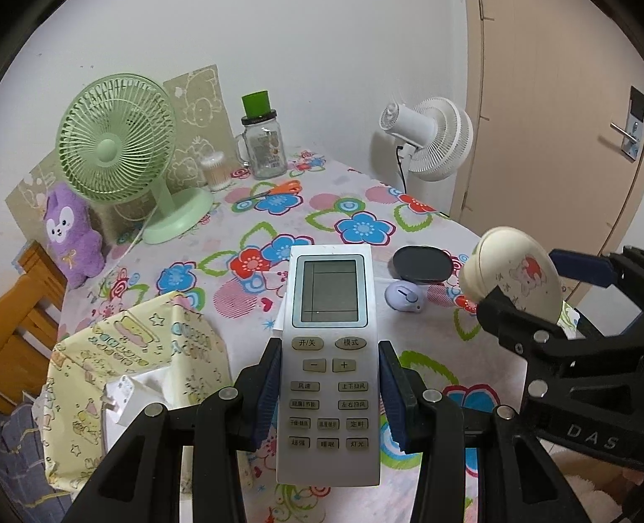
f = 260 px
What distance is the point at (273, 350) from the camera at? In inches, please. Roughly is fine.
4 in

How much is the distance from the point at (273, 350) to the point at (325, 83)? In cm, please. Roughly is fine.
72 cm

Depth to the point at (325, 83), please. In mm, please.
589 mm

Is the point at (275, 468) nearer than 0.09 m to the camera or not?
no

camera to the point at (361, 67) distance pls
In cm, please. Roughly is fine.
60 cm

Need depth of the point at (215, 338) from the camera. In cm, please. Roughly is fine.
23 cm

